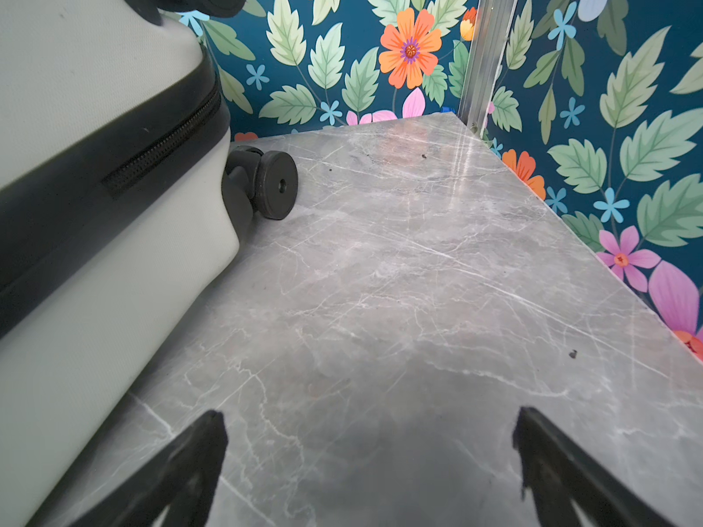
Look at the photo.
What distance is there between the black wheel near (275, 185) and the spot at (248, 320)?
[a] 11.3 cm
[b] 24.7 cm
[a]

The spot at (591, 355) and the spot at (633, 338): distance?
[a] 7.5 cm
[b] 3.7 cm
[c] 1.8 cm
[b]

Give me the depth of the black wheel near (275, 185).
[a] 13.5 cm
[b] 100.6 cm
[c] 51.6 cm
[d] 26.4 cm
[d]

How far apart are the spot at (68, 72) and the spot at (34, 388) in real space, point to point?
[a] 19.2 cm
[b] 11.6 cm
[b]

